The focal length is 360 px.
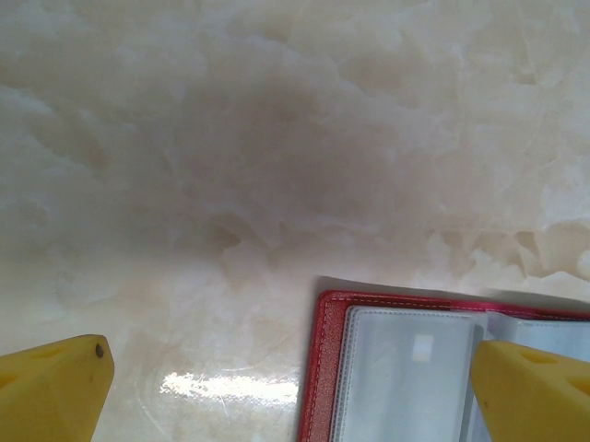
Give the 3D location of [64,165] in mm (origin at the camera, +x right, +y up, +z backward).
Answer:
(-80, 21, -128)

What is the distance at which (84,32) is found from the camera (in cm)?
12.6

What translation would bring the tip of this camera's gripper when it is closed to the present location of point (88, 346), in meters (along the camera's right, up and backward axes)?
(-0.047, 0.006, 0.011)

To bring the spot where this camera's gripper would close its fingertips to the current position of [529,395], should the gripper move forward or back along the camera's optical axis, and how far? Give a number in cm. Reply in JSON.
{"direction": "back", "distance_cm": 1.9}

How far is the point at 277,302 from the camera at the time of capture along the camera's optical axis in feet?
0.47

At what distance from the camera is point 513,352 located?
0.08 metres

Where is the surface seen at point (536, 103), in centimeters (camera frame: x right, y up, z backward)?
(10.8, 5.3, -15.7)

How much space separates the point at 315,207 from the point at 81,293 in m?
0.09

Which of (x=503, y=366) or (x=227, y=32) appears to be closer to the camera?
(x=503, y=366)

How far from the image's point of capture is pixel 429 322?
5.73 inches

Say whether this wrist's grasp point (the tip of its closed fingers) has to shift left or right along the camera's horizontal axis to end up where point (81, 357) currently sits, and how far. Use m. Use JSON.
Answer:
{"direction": "left", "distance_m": 0.047}

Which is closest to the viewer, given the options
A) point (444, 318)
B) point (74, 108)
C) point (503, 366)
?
point (503, 366)

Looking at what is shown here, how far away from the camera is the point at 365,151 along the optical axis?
146 mm

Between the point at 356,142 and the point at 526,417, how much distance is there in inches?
4.09

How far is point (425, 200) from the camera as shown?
0.15 m

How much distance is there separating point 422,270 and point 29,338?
0.507 ft

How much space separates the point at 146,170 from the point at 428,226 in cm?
11.5

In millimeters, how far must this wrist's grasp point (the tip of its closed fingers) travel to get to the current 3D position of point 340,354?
60

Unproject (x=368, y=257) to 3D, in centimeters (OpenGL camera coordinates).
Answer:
(3.3, -1.4, -14.9)

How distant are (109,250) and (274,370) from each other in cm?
7.9

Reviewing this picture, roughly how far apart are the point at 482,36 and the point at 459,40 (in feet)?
0.04

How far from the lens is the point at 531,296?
0.536ft

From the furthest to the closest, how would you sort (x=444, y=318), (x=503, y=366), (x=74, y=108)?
1. (x=444, y=318)
2. (x=74, y=108)
3. (x=503, y=366)

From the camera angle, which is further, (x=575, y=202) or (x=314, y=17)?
(x=575, y=202)

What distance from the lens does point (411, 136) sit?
5.85 inches

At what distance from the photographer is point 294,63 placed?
0.14m

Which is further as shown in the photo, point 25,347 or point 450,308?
point 450,308
